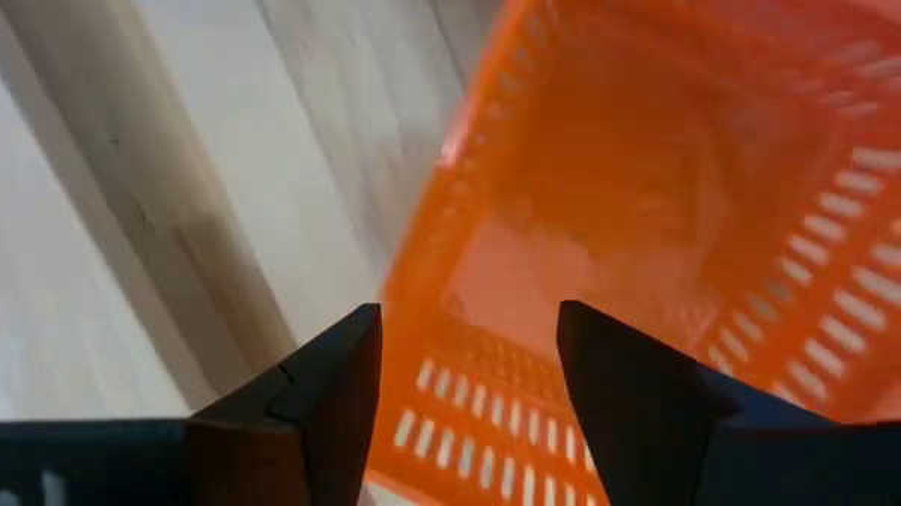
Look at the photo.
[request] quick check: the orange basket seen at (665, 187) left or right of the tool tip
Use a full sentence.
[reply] Compared with the jaws, the orange basket seen at (665, 187) is off to the right.
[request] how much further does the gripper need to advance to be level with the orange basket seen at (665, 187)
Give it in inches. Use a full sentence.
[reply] To be level with the orange basket seen at (665, 187), the gripper must still advance 2.0 in.
